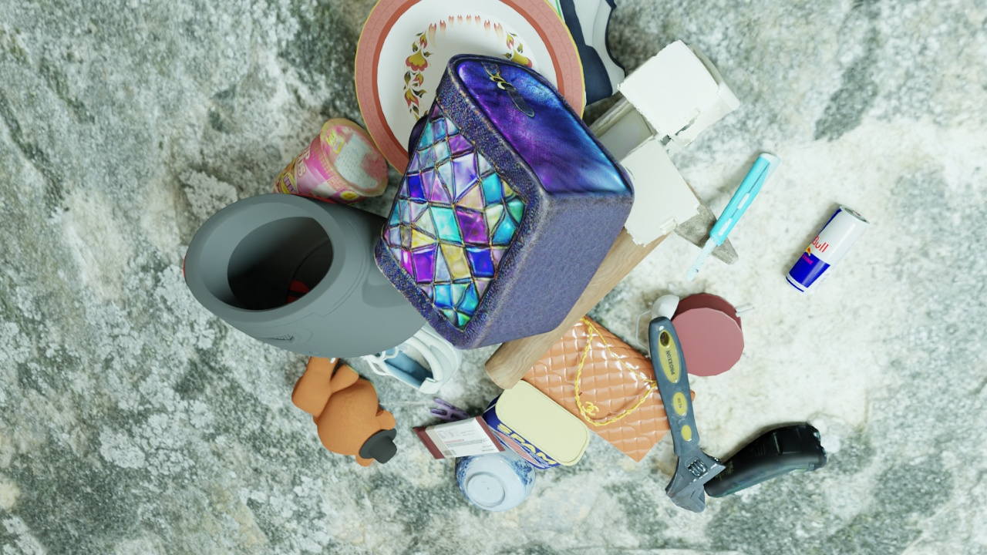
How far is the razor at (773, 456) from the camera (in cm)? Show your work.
Edges: (703, 486), (824, 451)
Real span across the view ≈ 14.7 cm
Span in pixels = sqrt((824 - 703)^2 + (486 - 451)^2) = 126 px
Focal length ≈ 710 px
Depth = focal length * real span / span in pixels = 710 * 14.7 / 126 = 82.8 cm
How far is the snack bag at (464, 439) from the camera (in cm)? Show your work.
Edges: (413, 428), (504, 449)
Real span across the view ≈ 12.0 cm
Span in pixels = sqrt((504 - 413)^2 + (449 - 428)^2) = 93 px
Depth = focal length * real span / span in pixels = 710 * 12.0 / 93 = 91.6 cm
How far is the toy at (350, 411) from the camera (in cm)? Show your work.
Edges: (309, 358), (384, 463)
Real span across the view ≈ 16.9 cm
Span in pixels = sqrt((384 - 309)^2 + (463 - 358)^2) = 129 px
Depth = focal length * real span / span in pixels = 710 * 16.9 / 129 = 93.0 cm
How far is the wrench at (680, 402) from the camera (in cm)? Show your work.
Edges: (668, 319), (691, 511)
Real span across the view ≈ 21.7 cm
Span in pixels = sqrt((691 - 668)^2 + (511 - 319)^2) = 193 px
Depth = focal length * real span / span in pixels = 710 * 21.7 / 193 = 79.8 cm
